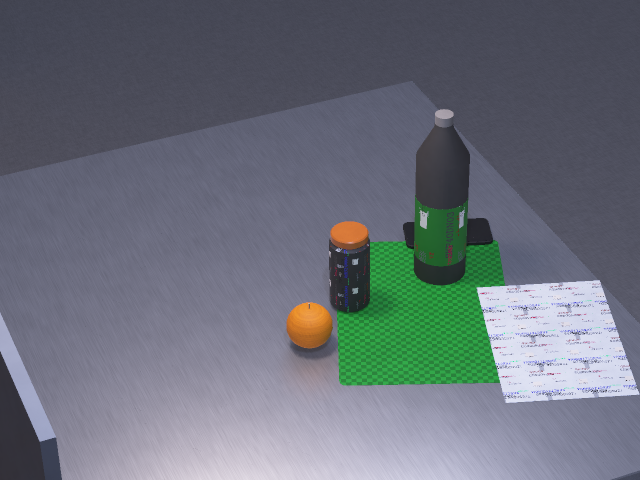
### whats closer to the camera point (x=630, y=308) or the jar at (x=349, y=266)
The closer one is the jar at (x=349, y=266).

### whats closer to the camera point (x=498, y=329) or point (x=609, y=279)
The closer one is point (x=498, y=329).

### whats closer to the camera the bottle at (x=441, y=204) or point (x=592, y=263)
The closer one is the bottle at (x=441, y=204).

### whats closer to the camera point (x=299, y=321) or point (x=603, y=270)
The closer one is point (x=299, y=321).

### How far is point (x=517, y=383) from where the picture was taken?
It's 8.9 feet away.

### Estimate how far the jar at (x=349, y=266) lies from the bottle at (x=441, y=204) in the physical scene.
Roughly 0.6 feet.

